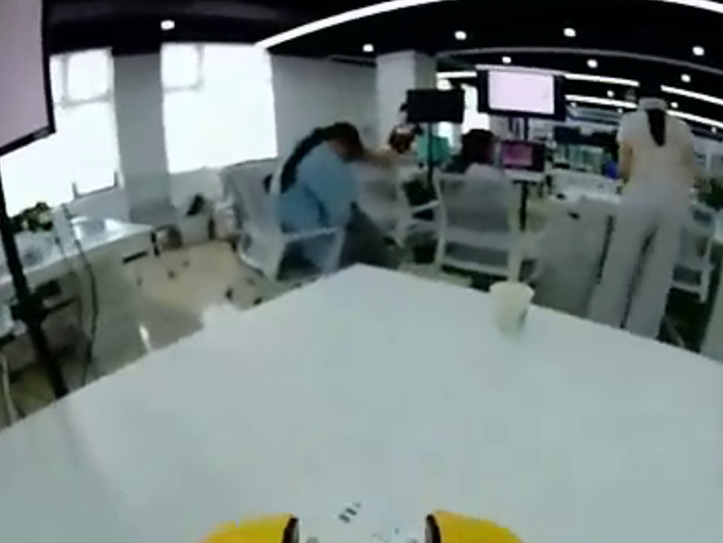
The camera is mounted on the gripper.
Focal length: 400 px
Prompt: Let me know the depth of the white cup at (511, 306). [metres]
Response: 0.64 m

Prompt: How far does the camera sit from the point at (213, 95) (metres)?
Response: 4.56 m

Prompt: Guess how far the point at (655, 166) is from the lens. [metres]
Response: 1.46 m

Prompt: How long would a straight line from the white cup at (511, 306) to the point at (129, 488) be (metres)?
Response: 0.61 m

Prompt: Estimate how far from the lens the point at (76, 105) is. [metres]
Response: 3.37 m

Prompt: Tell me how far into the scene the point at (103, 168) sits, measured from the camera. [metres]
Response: 3.77 m

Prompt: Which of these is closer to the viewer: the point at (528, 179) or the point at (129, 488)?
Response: the point at (129, 488)

